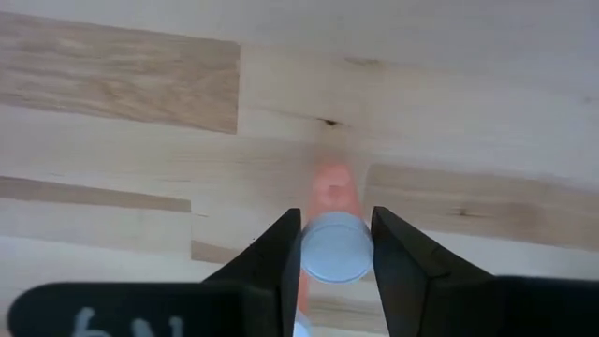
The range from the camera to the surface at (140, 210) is 18.5 centimetres.
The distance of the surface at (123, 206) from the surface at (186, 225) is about 4.0 centimetres.
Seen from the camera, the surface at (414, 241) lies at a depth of 7.8 centimetres.
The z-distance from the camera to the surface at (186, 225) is 18.8 centimetres.
